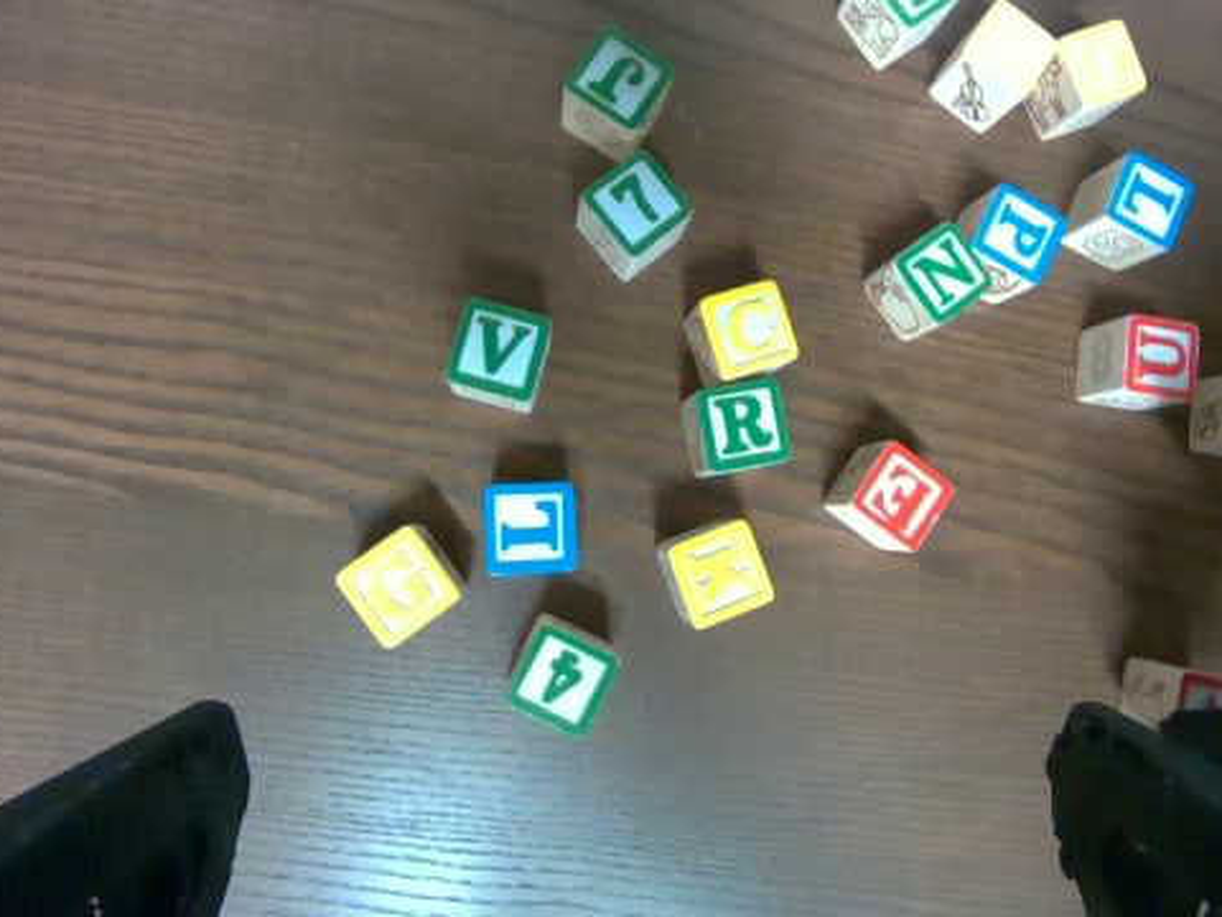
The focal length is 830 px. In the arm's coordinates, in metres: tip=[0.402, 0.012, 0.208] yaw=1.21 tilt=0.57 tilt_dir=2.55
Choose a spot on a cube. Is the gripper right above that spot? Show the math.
Cube: at (398, 584)
Where the gripper would land: (557, 614)
Offset right in the image ≈ -0.053 m
Offset up in the image ≈ 0.010 m
Image right, in the arm's axes = (cos(yaw), sin(yaw)) = (cos(1.21), sin(1.21)) = (0.353, 0.936)
Image up, in the arm's axes = (-sin(yaw), cos(yaw)) = (-0.936, 0.353)
Move = offset right × image right + offset up × image up = -0.053 × (0.353, 0.936) + 0.010 × (-0.936, 0.353) = (-0.028, -0.046) m
New position = tip + move = (0.402, 0.012) + (-0.028, -0.046) = (0.374, -0.034) m
Length of the move = √((-0.028)² + (-0.046)²) = 0.054 m
Lined up (within 0.02 m)? 0.054 ≥ 0.02, so no
